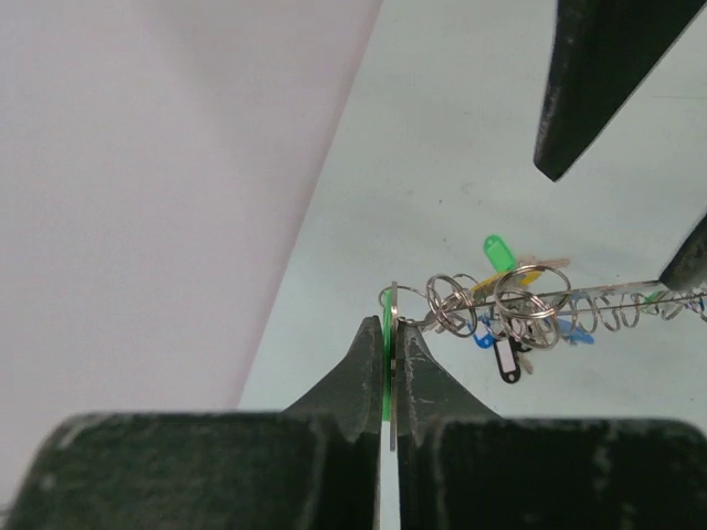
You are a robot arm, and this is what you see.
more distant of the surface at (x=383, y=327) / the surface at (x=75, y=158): surface at (x=75, y=158)
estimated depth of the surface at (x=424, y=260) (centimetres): 55
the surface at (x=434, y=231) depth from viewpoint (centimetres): 54
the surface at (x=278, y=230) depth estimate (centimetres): 73
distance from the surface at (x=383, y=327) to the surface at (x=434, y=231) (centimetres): 43
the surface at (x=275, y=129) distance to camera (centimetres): 67
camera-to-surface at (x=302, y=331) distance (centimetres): 70
